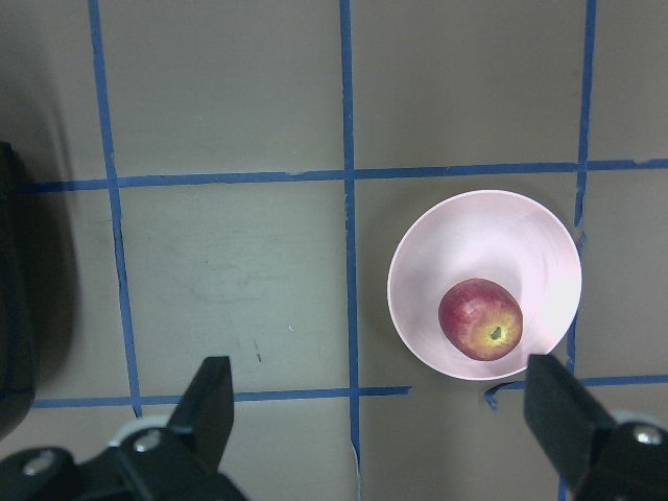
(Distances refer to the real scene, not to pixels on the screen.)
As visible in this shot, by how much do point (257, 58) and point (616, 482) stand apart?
47.2 centimetres

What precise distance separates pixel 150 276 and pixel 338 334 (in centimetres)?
20.7

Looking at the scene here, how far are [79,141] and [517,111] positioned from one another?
0.437 metres

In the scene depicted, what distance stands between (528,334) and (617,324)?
104mm

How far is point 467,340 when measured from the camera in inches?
17.94

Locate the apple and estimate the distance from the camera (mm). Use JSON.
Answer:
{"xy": [480, 320], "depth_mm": 450}

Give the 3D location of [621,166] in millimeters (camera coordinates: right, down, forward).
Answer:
(287, -85, 502)

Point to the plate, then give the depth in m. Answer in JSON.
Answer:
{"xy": [491, 231], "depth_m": 0.504}

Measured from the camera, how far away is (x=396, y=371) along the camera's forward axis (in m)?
0.535

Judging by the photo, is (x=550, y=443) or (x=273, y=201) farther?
(x=273, y=201)

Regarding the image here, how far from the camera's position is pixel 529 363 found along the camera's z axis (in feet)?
0.465

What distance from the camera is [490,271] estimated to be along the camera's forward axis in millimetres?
513

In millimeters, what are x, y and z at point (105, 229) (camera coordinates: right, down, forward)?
(-242, -20, 500)

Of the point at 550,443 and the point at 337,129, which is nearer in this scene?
the point at 550,443

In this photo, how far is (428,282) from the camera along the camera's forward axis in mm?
512

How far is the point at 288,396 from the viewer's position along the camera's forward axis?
0.537 meters

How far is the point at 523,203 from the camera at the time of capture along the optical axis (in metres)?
0.481

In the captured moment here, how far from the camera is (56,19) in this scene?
46.4 centimetres

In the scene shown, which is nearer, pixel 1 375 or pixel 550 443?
pixel 550 443
